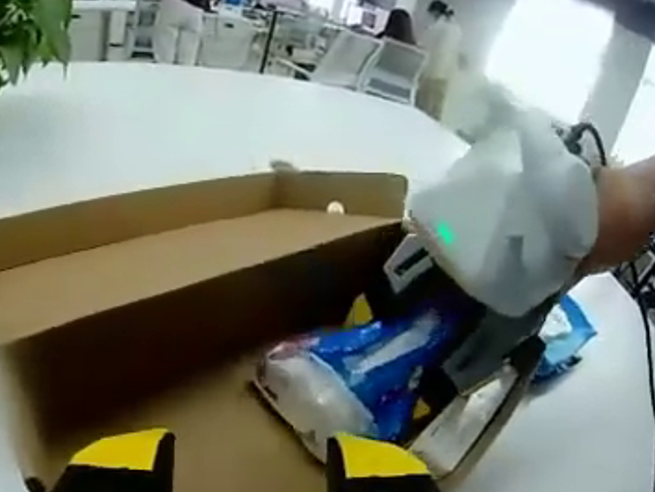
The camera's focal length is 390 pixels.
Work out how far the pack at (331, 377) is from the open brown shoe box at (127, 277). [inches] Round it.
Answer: 5 inches
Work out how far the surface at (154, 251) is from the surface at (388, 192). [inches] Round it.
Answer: 8 inches
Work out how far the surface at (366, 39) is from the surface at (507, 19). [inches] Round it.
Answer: 125 inches
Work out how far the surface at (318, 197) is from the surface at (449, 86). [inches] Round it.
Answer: 131 inches
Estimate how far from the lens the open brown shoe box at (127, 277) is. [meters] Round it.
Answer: 0.19 meters
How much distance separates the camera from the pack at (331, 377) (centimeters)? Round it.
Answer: 21 centimeters
